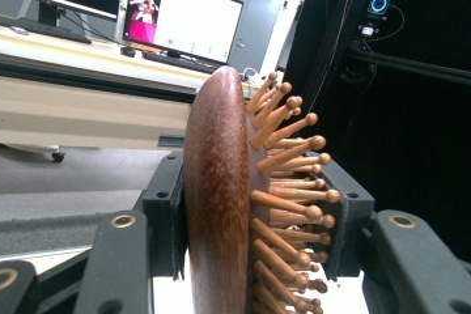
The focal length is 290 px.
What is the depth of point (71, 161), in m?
1.716
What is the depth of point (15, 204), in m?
1.265
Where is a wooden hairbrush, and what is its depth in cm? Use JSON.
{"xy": [244, 236], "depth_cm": 6.9}
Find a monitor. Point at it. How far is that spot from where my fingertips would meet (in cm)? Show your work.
Where the fingertips would meet: at (240, 176), depth ≈ 11.4 cm
Monitor: at (187, 28), depth ≈ 154.6 cm
Ahead = object depth − fingertip depth = 154.6 − 11.4 = 143.2 cm
Right of the fingertips ≈ -16.6 cm
Down from the fingertips ≈ -71.3 cm
Distance = √(ahead² + right² + down²) = √(143.2² + (-16.6)² + (-71.3)²) = 160.8 cm
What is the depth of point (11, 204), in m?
1.259
